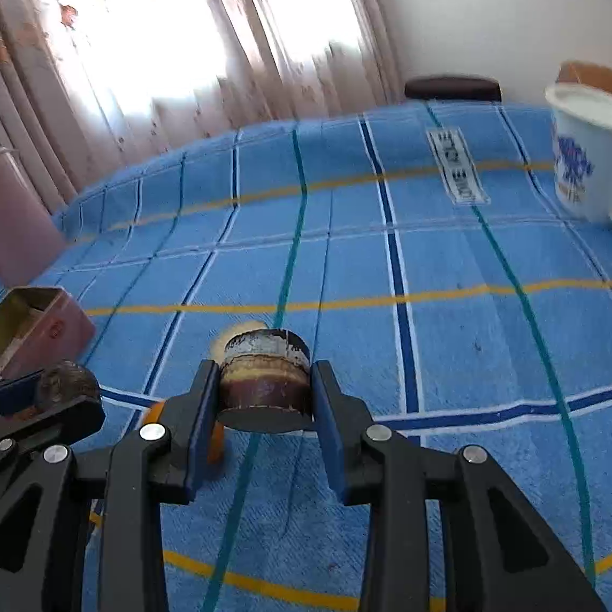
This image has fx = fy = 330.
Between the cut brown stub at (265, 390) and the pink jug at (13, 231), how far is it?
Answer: 19.9 inches
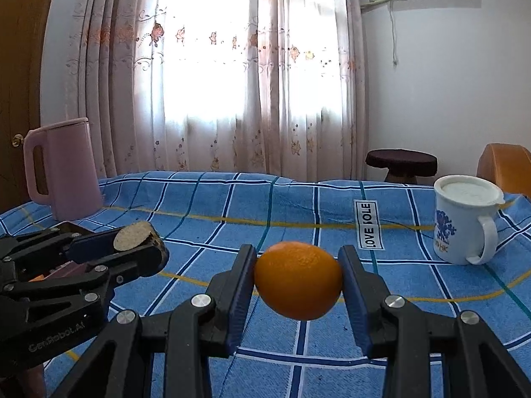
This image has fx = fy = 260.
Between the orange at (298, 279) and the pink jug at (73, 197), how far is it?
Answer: 22.3 inches
